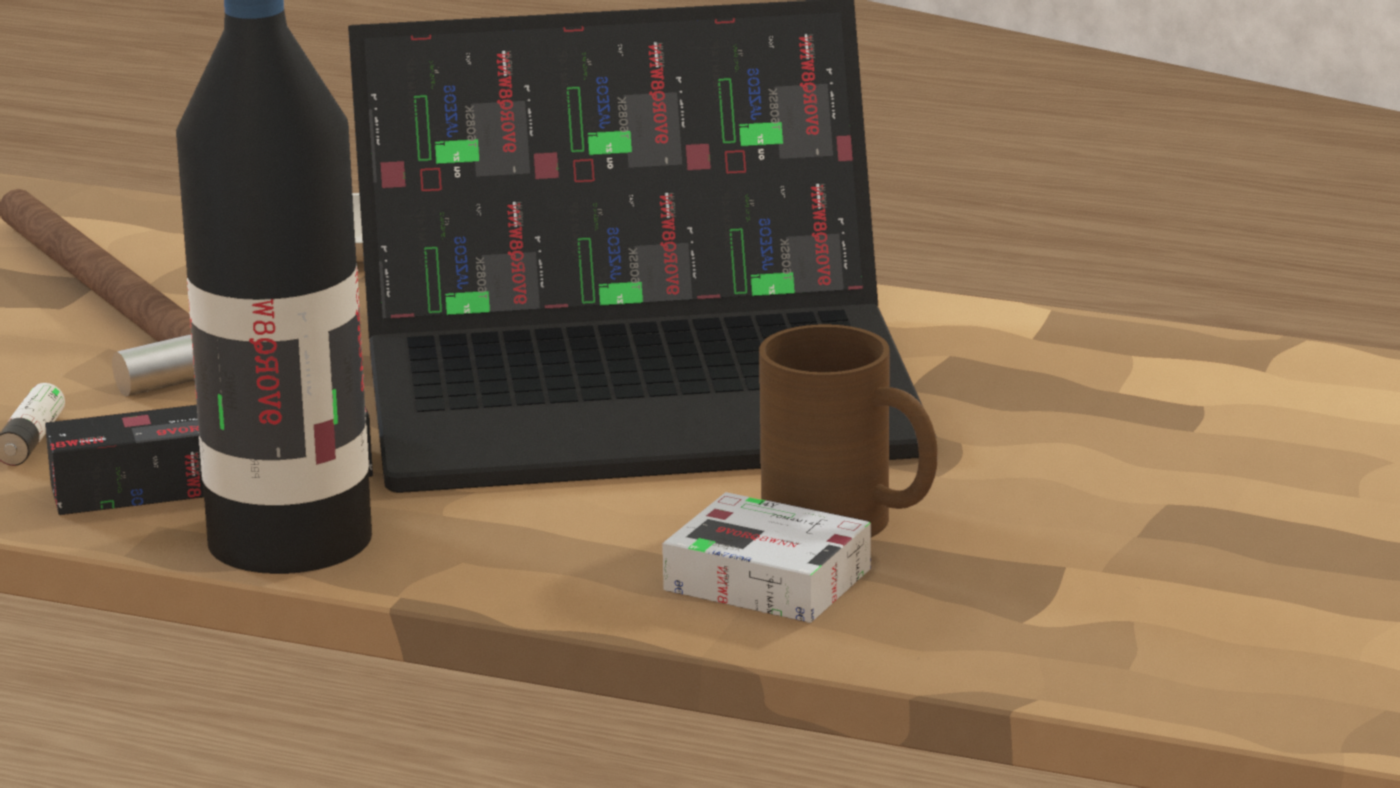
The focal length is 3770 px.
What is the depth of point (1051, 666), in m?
1.866
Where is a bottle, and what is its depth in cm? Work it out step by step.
Position in the image: (273, 303)
Edges: (188, 291), (357, 281)
Size in the image = sqrt((357 - 188)^2 + (291 - 281)^2) = 169 px
Actual size ≈ 8.6 cm
Depth = focal length * actual size / size in the image = 3770 * 8.6 / 169 = 191.8 cm
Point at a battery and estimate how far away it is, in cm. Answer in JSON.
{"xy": [29, 423], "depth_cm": 211.8}
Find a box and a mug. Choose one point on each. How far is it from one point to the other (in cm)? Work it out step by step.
Box: at (767, 557), depth ≈ 192.1 cm
Mug: at (835, 424), depth ≈ 197.0 cm
Offset across the image ≈ 7.7 cm
Depth offset = 197.0 - 192.1 = 4.9 cm
Distance = sqrt(offset across the image^2 + depth offset^2) = sqrt(7.7^2 + 4.9^2) = 9.1 cm
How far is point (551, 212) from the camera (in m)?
2.265
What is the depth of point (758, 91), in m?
2.285
